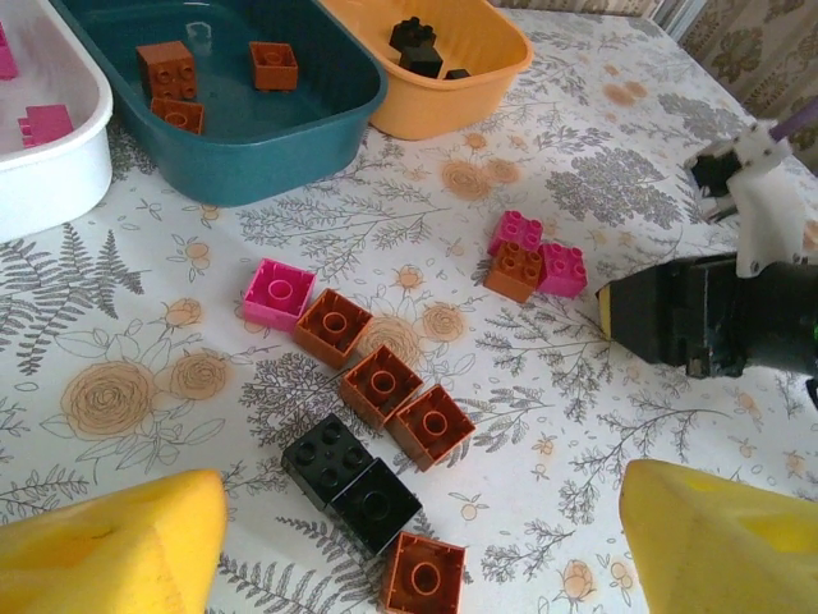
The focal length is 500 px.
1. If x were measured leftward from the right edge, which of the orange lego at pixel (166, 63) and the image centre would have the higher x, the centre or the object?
the object
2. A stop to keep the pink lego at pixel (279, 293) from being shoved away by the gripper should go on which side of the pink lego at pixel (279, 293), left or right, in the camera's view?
left
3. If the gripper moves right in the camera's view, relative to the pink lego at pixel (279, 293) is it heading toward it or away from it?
away from it
